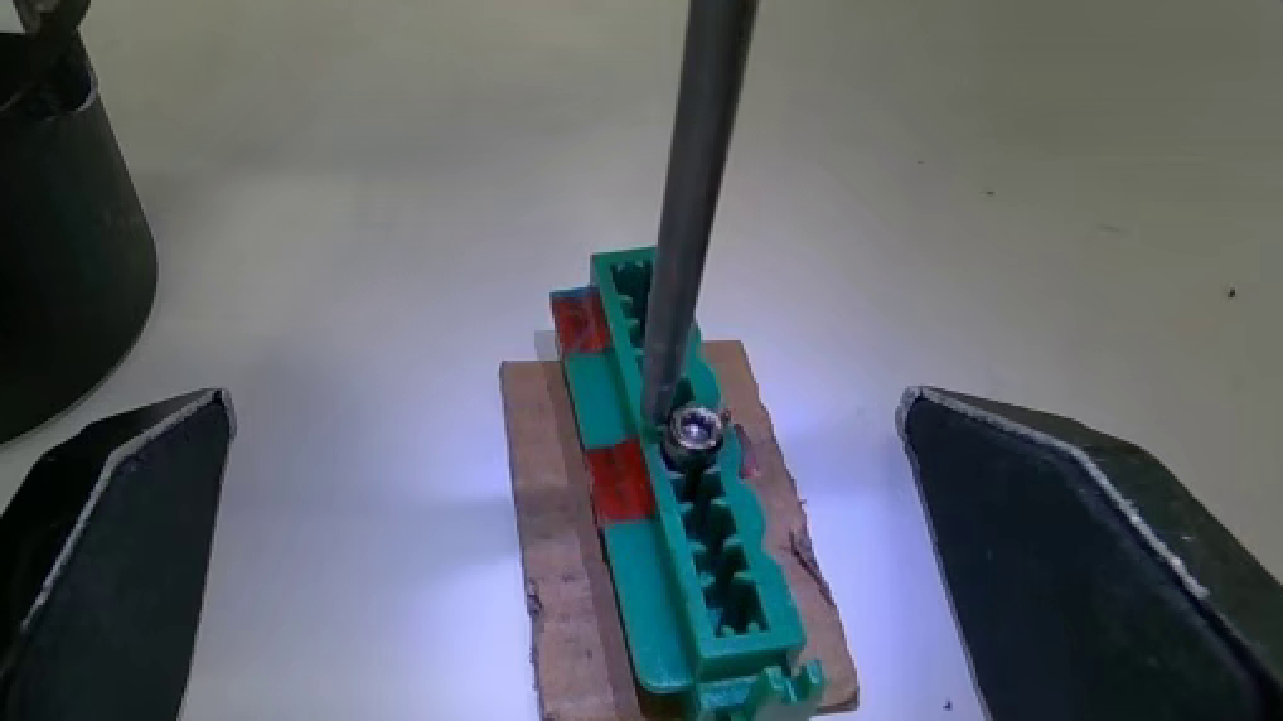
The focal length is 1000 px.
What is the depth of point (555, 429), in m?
0.103
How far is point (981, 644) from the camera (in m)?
0.086
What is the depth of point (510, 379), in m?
0.107
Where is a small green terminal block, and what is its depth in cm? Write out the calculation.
Position in the image: (704, 601)
Endpoints: (601, 536), (746, 484)
Span in pixels = √((746 − 601)² + (536 − 484)²) = 154 px
Actual span ≈ 1.3 cm
Depth = focal length × actual span ÷ span in pixels = 1000 × 1.3 ÷ 154 = 8.4 cm
